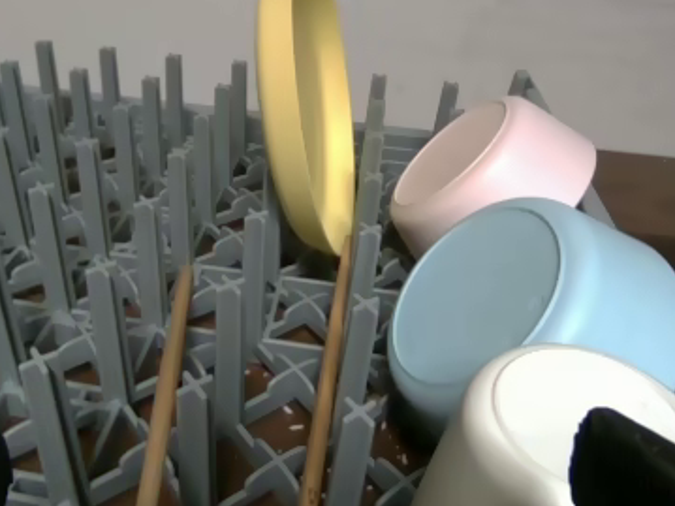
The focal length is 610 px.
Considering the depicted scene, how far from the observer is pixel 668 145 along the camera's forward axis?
616 millimetres

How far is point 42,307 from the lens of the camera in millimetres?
316

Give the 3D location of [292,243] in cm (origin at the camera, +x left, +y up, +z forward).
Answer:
(3.0, 0.6, 39.2)

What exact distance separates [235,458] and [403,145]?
34.2 cm

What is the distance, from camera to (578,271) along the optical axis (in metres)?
0.214

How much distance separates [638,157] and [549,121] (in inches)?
13.26

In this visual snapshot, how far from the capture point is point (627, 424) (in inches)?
3.51

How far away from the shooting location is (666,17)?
0.550 m

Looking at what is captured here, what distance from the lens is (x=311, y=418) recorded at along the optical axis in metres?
0.290

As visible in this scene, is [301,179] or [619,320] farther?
[301,179]

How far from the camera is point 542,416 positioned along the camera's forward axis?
0.148 m

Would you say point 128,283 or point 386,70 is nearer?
point 128,283

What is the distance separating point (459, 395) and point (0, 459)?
0.535ft

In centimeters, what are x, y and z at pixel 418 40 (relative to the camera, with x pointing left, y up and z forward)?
(-7.3, 19.6, 56.5)

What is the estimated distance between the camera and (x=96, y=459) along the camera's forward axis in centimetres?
25.4

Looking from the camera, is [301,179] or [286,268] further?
[286,268]

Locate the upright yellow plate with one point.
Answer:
[305, 85]

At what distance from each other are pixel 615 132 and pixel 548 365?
20.36 inches
